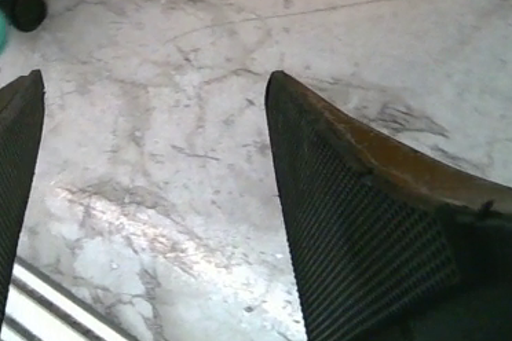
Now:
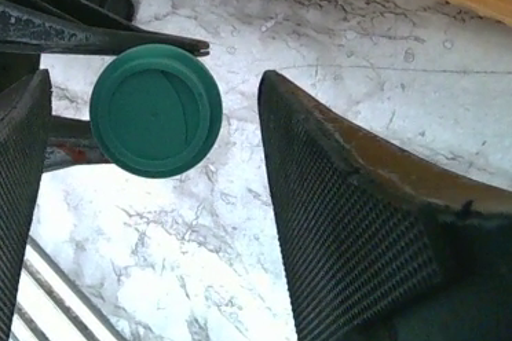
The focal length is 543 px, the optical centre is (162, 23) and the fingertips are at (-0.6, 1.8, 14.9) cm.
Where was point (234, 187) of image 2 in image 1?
[160, 147]
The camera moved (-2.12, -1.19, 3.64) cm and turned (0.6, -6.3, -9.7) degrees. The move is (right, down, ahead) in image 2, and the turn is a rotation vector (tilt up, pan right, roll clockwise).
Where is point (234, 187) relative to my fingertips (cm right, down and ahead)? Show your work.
Match in image 1: (160, 147)
Lens distortion: small
Without the rotation = (160, 147) rotated by (-0.6, 6.3, 9.7) degrees = (198, 156)
Parallax in x = 198 - 234 = -36 px
Pixels from centre = 198 - 162 = 36 px
Depth = (focal length · move right - pixels from centre · move ahead) / parallax = (543 · (-2.12) - 36 · 3.64) / (-36) = (-1151.16 - 131.04) / (-36) = -1282.2 / (-36) = 35.6 cm
Right of the camera = (x - centre x) · depth / focal length = (234 - 162) · 35.6 / 543 = 4.7 cm
Down from the camera = (y - centre y) · depth / focal length = (187 - 23) · 35.6 / 543 = 10.8 cm
Offset = (right, down, depth) - fingertips = (4.7, 10.8, 35.6) - (-0.6, 1.8, 14.9) = (5.3, 9.0, 20.7) cm
Between the fingers? no
